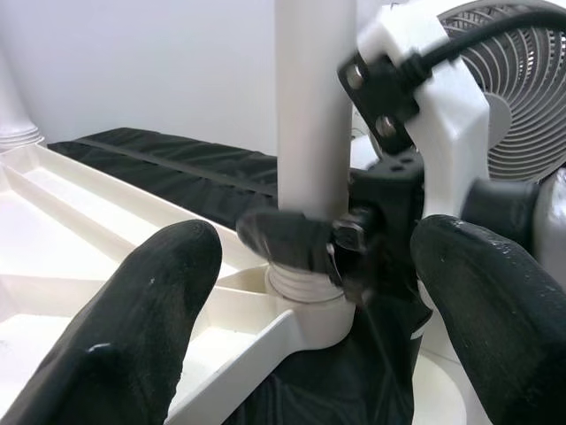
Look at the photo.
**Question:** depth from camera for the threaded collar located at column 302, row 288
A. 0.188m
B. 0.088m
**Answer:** A

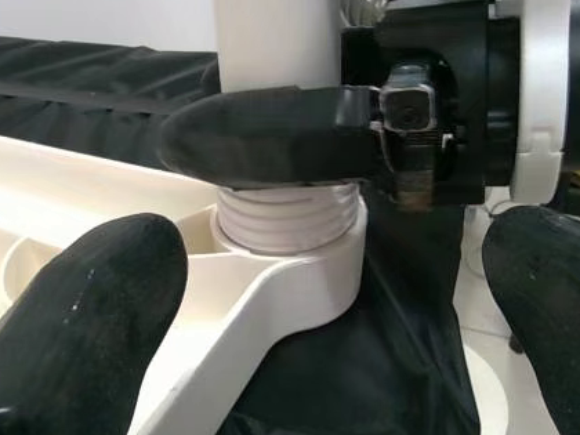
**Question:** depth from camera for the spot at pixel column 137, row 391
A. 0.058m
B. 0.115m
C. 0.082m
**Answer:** C

